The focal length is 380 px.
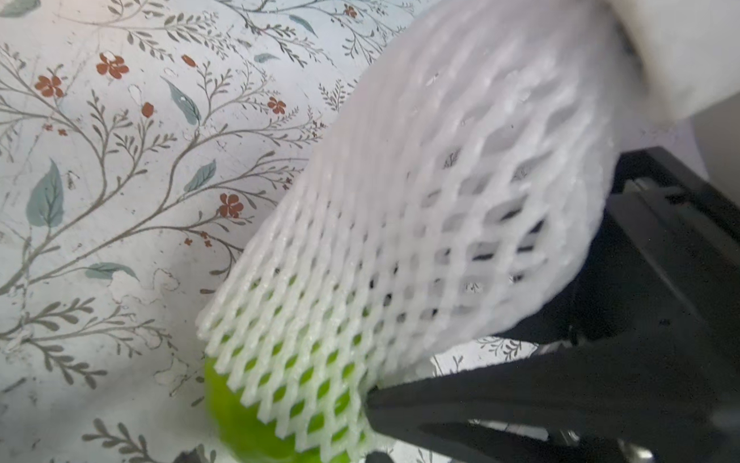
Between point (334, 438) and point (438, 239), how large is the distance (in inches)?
2.70

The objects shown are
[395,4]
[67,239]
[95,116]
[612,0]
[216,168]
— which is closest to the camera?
[612,0]

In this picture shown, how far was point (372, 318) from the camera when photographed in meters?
0.112

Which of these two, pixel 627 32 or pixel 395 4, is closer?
pixel 627 32

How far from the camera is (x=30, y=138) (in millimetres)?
145

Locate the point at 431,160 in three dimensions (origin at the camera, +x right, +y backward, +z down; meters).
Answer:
(0.013, -0.093, -0.015)

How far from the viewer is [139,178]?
0.171m

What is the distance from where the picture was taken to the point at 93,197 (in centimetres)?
15.3

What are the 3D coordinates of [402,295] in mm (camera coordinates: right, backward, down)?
(8, -107, 17)

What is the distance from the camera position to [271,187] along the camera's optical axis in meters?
0.223

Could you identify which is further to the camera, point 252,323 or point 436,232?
point 252,323

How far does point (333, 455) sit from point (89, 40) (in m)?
0.222

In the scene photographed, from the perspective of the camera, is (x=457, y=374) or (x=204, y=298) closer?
(x=457, y=374)

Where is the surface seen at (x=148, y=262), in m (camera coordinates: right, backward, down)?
(-0.102, -0.159, 0.014)

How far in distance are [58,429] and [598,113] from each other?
0.181 metres

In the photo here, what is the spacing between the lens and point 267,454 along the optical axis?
11.8cm

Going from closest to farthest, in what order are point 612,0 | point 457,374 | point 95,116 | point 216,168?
1. point 612,0
2. point 457,374
3. point 95,116
4. point 216,168

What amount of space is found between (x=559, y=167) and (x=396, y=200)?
1.33 inches

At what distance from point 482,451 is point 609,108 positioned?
0.081m

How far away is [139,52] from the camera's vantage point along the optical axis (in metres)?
0.199

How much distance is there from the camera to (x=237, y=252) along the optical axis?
0.191 metres

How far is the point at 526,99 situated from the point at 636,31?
18mm

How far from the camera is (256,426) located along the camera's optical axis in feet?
0.383
